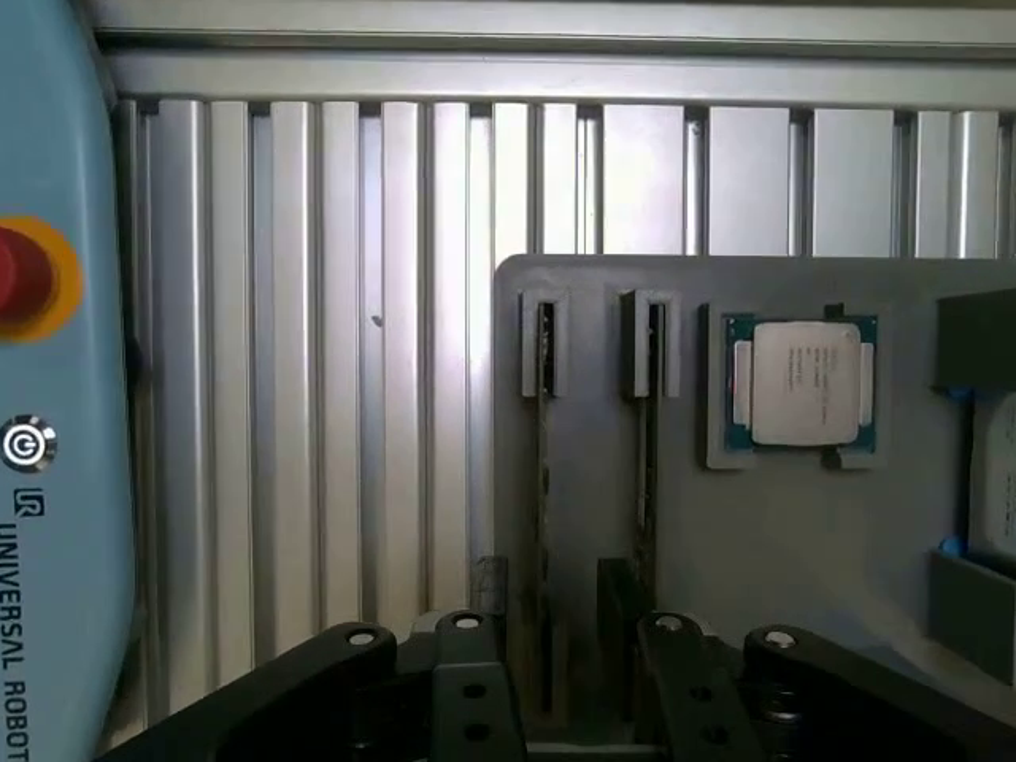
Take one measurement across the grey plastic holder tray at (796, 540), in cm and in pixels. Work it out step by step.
Physical span ≈ 17.2 cm
Edges: (496, 473), (962, 473)
Span in the image = 962 − 496 = 466 px
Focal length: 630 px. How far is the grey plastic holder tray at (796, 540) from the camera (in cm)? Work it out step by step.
Depth = focal length × physical span ÷ span in the image = 630 × 17.2 ÷ 466 = 23.3 cm
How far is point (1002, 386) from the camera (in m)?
0.197
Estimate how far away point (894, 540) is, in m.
0.228
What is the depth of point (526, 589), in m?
0.225
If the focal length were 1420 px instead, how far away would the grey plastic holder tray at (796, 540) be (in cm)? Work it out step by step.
Depth = focal length × physical span ÷ span in the image = 1420 × 17.2 ÷ 466 = 52.4 cm
